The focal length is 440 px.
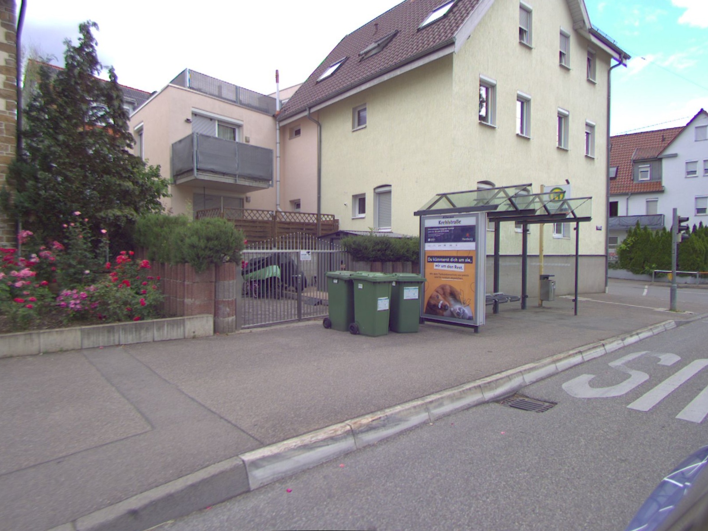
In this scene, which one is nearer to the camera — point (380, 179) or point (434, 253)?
point (434, 253)

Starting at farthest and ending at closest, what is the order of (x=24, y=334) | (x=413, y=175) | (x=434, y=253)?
(x=413, y=175)
(x=434, y=253)
(x=24, y=334)

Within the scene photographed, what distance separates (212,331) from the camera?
23.7 feet

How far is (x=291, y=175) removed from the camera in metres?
18.9

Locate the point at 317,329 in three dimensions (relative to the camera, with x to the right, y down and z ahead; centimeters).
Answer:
(-67, 113, 795)

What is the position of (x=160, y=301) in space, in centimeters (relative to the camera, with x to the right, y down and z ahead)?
(-315, 56, 698)

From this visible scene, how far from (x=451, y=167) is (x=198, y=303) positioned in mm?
8280

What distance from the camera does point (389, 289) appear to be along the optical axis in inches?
305

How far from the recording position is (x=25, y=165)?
914 centimetres

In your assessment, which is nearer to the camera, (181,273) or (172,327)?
(172,327)

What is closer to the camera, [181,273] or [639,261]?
[181,273]

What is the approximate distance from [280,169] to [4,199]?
11.4 m

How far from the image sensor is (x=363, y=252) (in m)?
10.0

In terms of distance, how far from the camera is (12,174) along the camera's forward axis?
360 inches

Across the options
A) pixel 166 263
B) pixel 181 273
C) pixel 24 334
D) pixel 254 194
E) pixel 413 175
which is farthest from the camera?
pixel 254 194

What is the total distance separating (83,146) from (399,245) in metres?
7.54

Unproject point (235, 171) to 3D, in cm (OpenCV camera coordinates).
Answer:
(-408, -310, 1479)

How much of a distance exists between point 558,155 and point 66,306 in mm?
16126

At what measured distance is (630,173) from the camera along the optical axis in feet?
131

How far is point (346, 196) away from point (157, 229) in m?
8.69

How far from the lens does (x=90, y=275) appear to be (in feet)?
25.7

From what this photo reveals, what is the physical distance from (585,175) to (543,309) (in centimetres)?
856

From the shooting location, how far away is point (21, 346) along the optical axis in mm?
5433
